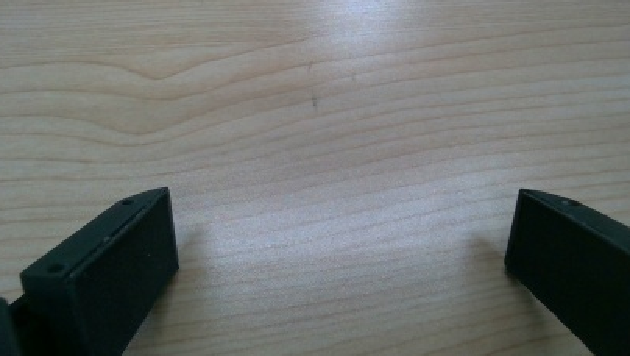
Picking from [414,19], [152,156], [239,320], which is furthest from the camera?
[414,19]

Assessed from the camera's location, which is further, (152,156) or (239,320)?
(152,156)

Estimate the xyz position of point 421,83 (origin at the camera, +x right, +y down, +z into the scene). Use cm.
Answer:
(3.9, -3.5, 12.5)

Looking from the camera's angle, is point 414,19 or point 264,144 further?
point 414,19

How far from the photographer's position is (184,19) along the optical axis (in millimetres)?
139

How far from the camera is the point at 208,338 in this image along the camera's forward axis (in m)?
0.086

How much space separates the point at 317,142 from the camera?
113mm

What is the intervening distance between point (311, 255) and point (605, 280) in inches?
2.52

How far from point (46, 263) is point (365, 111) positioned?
0.097 metres

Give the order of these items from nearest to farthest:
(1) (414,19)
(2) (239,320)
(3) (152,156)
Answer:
1. (2) (239,320)
2. (3) (152,156)
3. (1) (414,19)

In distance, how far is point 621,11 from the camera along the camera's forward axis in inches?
5.70

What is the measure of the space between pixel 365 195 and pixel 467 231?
3.1 cm

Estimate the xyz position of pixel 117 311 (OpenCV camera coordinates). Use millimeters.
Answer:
(-37, 25, 62)

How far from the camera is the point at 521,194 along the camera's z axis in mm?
80

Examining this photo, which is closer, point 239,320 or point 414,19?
point 239,320

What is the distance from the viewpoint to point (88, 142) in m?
0.111

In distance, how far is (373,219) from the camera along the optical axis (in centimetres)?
10.1

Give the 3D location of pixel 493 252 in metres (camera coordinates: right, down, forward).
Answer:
(0.051, 0.021, 0.097)

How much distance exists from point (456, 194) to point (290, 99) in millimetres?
64

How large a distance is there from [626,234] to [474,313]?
0.040 m

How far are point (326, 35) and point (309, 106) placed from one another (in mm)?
37

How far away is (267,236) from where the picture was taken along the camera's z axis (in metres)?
0.098

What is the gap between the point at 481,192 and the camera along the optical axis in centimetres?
10.6
